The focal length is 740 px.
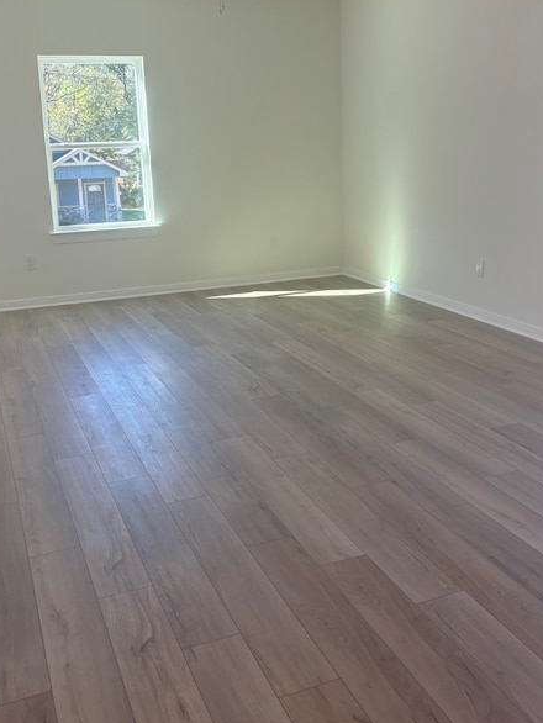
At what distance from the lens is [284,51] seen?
6.58 m

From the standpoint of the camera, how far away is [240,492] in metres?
3.01

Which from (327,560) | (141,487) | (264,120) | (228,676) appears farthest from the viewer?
(264,120)

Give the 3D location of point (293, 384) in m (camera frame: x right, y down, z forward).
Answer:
(0.12, 0.12, 4.22)

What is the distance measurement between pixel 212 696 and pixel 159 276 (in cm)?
508

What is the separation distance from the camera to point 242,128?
662cm

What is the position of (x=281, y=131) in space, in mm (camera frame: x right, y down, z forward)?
(97, -2152, 6768)

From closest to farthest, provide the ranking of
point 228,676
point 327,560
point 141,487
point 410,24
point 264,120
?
1. point 228,676
2. point 327,560
3. point 141,487
4. point 410,24
5. point 264,120

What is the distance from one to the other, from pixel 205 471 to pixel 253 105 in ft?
14.5

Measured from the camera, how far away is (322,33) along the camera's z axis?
6691mm

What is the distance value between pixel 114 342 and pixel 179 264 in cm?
171

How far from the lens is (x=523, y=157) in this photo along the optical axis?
4.70 m

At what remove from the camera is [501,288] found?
514 centimetres

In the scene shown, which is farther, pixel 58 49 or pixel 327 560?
pixel 58 49

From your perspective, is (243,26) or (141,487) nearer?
(141,487)

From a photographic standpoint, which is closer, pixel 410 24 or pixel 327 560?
pixel 327 560

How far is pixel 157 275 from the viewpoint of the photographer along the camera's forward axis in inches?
264

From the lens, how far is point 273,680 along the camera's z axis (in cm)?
202

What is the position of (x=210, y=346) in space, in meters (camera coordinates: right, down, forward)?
(-0.41, -0.11, 5.03)

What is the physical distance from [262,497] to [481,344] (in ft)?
7.94

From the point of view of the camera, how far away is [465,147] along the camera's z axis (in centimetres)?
525

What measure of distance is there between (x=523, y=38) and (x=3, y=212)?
13.7 ft

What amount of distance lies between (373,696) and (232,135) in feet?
18.1
